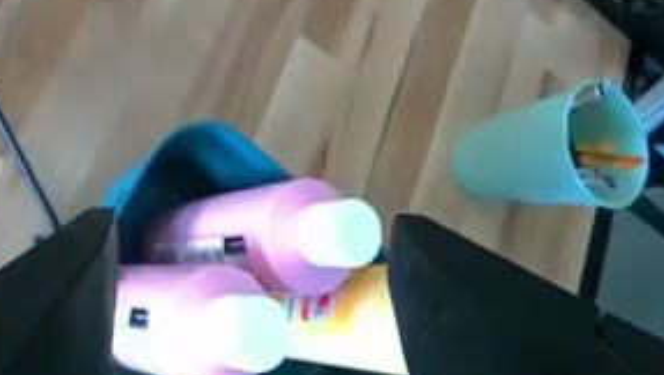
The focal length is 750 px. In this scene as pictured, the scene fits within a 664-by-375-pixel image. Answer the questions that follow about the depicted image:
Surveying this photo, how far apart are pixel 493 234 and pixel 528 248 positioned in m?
0.038

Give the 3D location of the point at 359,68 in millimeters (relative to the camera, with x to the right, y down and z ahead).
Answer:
(18, -85, 539)

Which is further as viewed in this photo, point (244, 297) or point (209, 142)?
point (209, 142)

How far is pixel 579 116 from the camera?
0.529 m

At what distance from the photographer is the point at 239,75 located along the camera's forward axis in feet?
1.563

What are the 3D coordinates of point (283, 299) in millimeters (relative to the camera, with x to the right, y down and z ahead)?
(-27, 58, 396)

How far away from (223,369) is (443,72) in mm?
363

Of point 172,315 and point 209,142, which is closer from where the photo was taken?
point 172,315

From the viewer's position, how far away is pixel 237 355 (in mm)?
272

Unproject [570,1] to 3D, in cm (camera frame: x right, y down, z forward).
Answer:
(20.5, -16.5, 69.4)

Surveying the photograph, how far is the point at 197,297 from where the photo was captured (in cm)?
28.6

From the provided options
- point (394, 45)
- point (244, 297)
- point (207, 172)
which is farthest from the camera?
point (394, 45)

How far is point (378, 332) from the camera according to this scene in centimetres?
34.6

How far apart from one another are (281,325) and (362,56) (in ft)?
0.982

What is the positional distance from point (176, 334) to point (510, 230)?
38.0cm

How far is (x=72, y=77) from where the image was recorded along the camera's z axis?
406mm

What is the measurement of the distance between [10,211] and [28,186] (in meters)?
0.017

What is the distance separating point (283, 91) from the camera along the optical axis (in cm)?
49.7

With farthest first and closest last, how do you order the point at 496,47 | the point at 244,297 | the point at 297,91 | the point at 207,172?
the point at 496,47
the point at 297,91
the point at 207,172
the point at 244,297

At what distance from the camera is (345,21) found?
0.536 metres

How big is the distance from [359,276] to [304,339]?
49 millimetres

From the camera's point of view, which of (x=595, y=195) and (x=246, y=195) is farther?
(x=595, y=195)

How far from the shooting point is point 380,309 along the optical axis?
0.346m
